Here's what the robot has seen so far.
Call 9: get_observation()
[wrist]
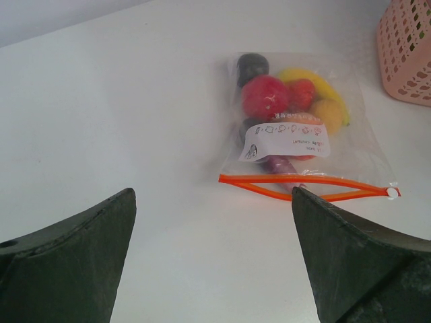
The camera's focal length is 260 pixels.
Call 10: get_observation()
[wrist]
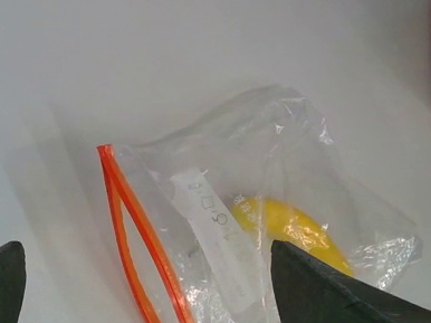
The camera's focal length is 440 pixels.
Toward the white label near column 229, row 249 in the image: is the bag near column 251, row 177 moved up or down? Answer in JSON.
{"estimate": "down"}

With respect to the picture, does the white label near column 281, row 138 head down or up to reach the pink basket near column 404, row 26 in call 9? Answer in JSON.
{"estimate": "up"}

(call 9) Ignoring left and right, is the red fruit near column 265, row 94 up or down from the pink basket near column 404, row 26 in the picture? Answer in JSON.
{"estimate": "down"}

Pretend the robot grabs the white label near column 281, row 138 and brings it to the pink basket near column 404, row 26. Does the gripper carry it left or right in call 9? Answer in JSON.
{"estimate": "right"}

